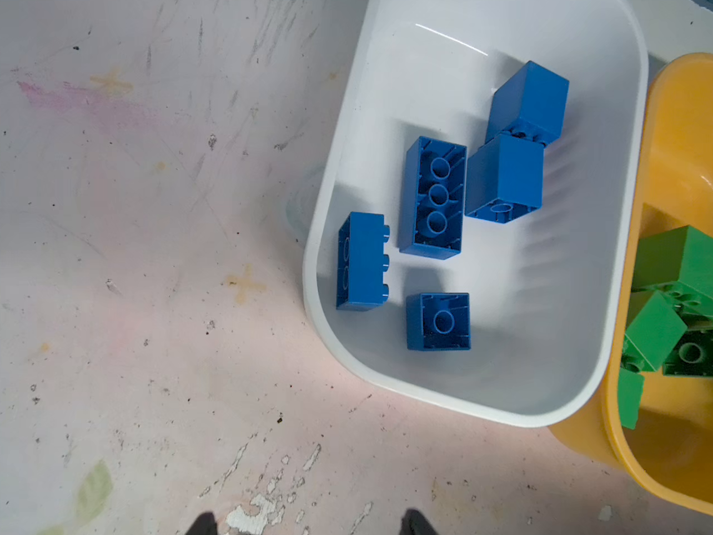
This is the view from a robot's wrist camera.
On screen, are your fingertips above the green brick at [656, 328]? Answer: no
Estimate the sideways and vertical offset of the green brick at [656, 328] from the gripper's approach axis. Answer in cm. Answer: right by 21.8 centimetres and down by 2.8 centimetres
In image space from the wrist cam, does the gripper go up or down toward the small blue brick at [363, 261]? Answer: up
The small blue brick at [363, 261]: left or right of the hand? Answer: right
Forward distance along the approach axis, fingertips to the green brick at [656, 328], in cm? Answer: approx. 13.7 centimetres
